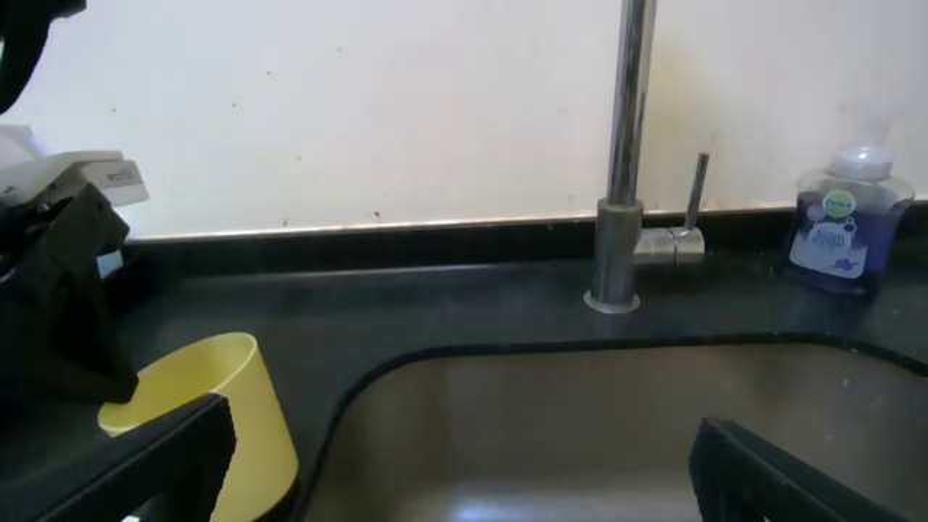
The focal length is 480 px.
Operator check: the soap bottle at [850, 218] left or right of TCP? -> right
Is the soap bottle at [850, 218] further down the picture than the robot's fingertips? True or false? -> False.
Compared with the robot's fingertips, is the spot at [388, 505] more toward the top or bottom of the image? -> Bottom.
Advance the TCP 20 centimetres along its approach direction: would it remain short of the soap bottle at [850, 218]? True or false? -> True.
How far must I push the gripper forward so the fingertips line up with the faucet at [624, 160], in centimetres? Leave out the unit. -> 28.6
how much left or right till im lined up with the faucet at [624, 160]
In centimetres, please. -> 10.4 to the right
